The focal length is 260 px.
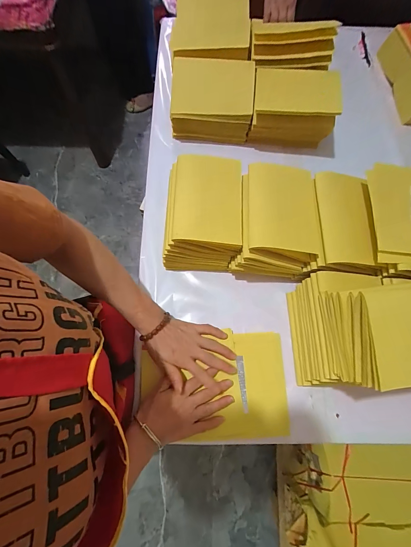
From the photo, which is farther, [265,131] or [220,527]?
[220,527]

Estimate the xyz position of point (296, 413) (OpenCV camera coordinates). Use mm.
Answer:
(150, 231, 426)

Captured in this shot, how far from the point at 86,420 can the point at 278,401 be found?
0.31 metres

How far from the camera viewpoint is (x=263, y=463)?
115.3cm

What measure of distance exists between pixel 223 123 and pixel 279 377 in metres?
0.50

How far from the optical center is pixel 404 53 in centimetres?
60.9

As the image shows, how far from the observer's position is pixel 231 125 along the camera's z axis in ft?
1.78

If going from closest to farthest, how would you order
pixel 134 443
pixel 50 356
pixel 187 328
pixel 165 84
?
pixel 50 356, pixel 134 443, pixel 187 328, pixel 165 84

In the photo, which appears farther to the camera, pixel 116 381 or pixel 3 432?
pixel 116 381

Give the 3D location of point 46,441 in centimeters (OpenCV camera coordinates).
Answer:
(-10.3, 11.0, 16.9)

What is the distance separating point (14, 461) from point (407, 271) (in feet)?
1.66

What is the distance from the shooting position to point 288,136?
55.1 cm

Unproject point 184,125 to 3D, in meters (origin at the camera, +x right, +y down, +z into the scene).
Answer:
(-0.044, -0.313, 0.549)

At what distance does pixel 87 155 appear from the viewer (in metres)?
1.66

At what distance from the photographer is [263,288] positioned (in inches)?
19.39

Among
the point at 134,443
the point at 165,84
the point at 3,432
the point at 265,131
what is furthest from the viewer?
the point at 165,84

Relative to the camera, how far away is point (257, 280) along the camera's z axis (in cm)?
49.7

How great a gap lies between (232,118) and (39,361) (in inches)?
21.18

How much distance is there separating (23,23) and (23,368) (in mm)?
1308

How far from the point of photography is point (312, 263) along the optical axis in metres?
0.43

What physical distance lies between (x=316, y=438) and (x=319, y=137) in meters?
0.57

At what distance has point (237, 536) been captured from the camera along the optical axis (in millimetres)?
1102
